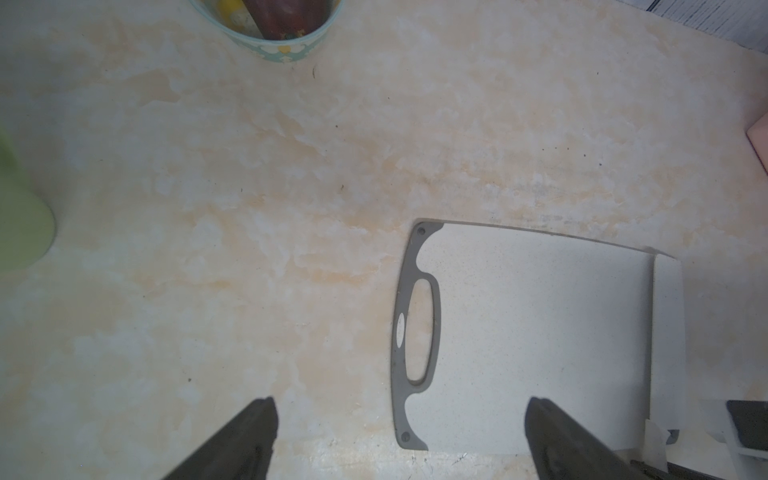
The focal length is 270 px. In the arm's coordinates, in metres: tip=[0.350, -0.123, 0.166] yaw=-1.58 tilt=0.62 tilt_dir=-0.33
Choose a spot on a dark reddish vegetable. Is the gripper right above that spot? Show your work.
Dark reddish vegetable: at (286, 19)
Spot straight below the gripper: (353, 329)
Offset right in the image ~ -0.057 m
Offset up in the image ~ 0.219 m
Image right, in the arm's axes = (cos(yaw), sin(yaw)) = (cos(-1.58), sin(-1.58)) = (-0.009, -1.000)
Image up, in the arm's axes = (-sin(yaw), cos(yaw)) = (1.000, -0.009)
Move = offset right * image right + offset up * image up = -0.057 * (-0.009, -1.000) + 0.219 * (1.000, -0.009) = (0.220, 0.055) m
Target = tip + move = (0.350, -0.123) + (0.220, 0.055) = (0.570, -0.068) m
Length of the move = sqrt(0.220**2 + 0.055**2) = 0.227 m
Lined up (within 0.02 m)? 0.227 >= 0.02, so no
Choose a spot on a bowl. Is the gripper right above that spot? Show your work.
Bowl: at (276, 51)
Spot straight below the gripper: (353, 329)
Offset right in the image ~ -0.065 m
Offset up in the image ~ 0.203 m
Image right, in the arm's axes = (cos(yaw), sin(yaw)) = (cos(-1.58), sin(-1.58)) = (-0.009, -1.000)
Image up, in the arm's axes = (-sin(yaw), cos(yaw)) = (1.000, -0.009)
Move = offset right * image right + offset up * image up = -0.065 * (-0.009, -1.000) + 0.203 * (1.000, -0.009) = (0.204, 0.063) m
Target = tip + move = (0.350, -0.123) + (0.204, 0.063) = (0.554, -0.060) m
Length of the move = sqrt(0.204**2 + 0.063**2) = 0.214 m
Lined up (within 0.02 m)? 0.214 >= 0.02, so no
